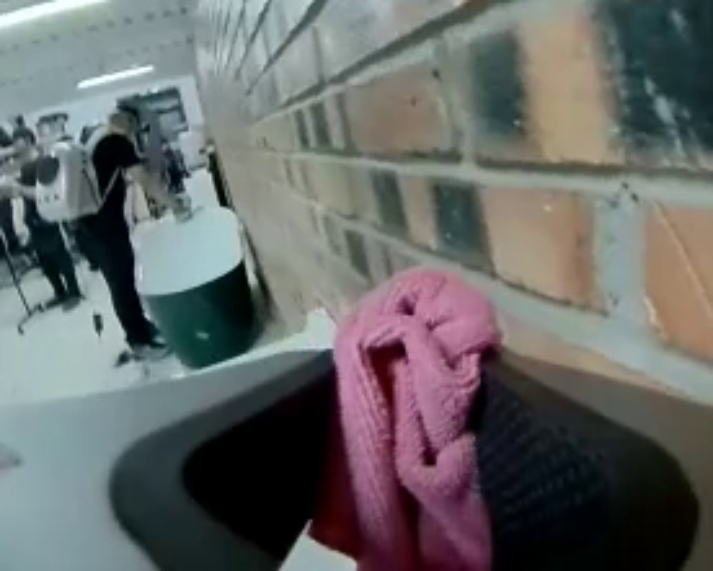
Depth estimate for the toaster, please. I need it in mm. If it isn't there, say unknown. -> unknown
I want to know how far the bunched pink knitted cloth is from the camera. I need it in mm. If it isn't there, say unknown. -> 97 mm
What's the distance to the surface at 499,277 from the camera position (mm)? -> 176 mm
